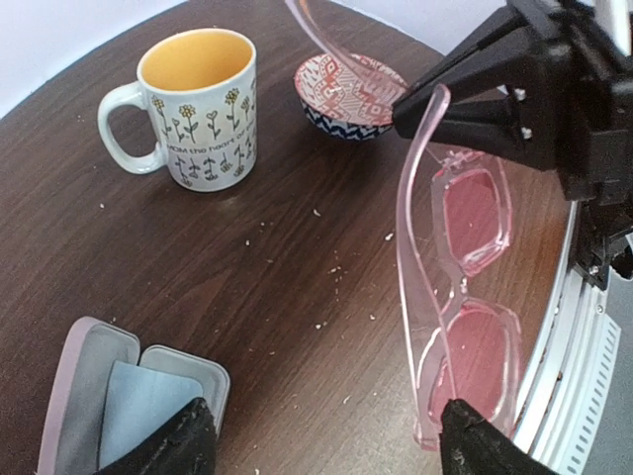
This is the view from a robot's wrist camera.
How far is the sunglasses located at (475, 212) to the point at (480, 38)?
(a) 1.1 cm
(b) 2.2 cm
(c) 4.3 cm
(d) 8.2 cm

d

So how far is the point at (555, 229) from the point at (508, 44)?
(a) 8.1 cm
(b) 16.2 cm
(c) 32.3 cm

c

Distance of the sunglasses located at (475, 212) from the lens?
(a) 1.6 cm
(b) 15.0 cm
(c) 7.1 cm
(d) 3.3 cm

b

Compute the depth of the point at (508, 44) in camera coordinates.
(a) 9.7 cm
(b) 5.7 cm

a

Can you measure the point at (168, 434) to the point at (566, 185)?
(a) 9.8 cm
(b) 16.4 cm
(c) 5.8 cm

b

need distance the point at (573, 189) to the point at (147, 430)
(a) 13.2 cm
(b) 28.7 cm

b

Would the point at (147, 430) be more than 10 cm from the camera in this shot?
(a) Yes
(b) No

a

